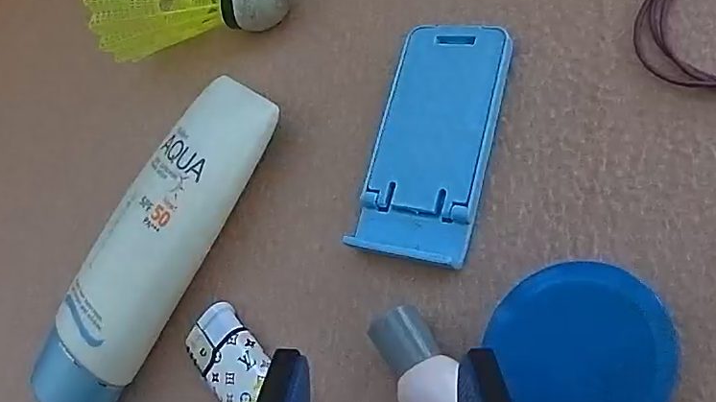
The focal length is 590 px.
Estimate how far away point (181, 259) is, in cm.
19.2
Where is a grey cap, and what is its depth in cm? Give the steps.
Pixel: (402, 334)
Opposite edges: (388, 311), (417, 363)
Size in the image = √((417 − 388)² + (363 − 311)²) = 60 px
Actual size ≈ 1.6 cm
Distance from the camera = focal length × actual size ÷ size in the image = 590 × 1.6 ÷ 60 = 15.7 cm
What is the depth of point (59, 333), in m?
0.197
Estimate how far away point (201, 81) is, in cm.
23.9
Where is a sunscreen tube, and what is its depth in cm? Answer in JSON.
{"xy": [151, 247], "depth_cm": 19.0}
